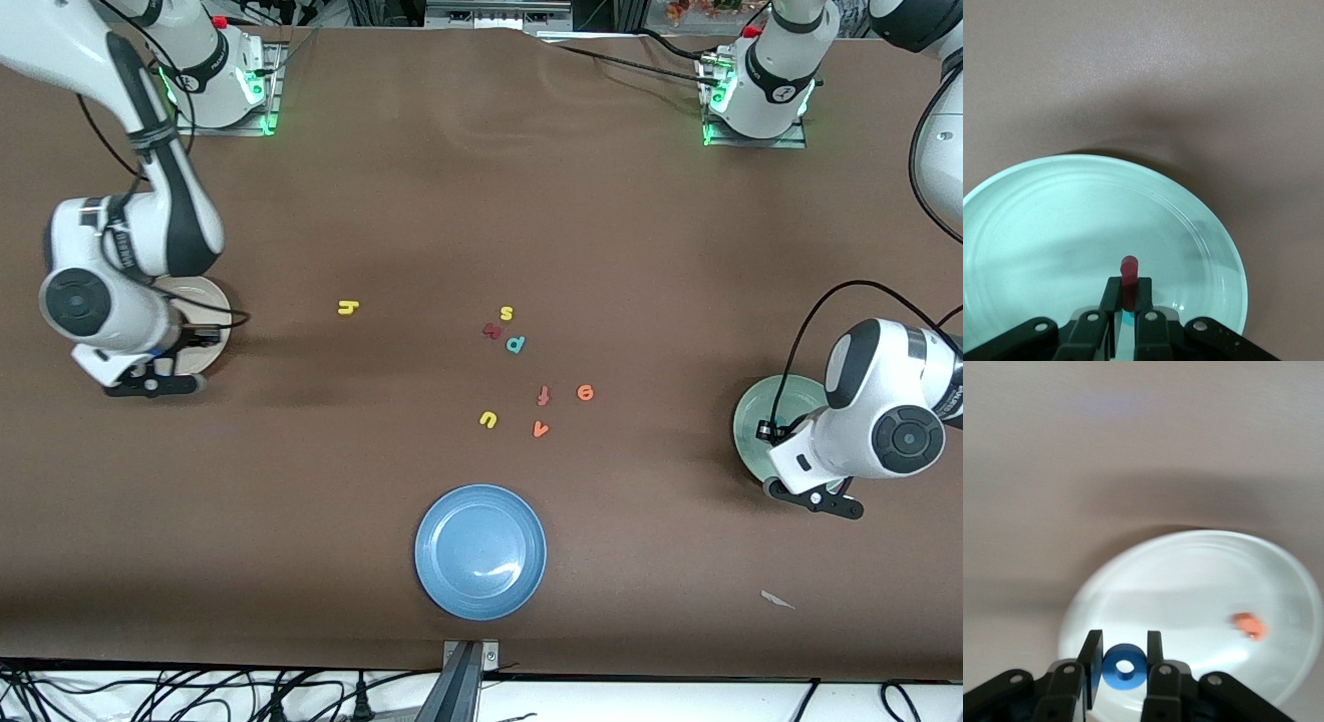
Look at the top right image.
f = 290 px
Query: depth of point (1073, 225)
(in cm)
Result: 18.6 centimeters
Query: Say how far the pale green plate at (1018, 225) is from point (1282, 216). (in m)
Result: 0.170 meters
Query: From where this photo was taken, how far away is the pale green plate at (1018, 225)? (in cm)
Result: 18.7 centimeters
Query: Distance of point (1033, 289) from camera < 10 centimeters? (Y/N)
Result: N
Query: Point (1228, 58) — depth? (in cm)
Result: 16.2 centimeters
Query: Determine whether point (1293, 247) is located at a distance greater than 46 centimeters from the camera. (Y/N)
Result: N
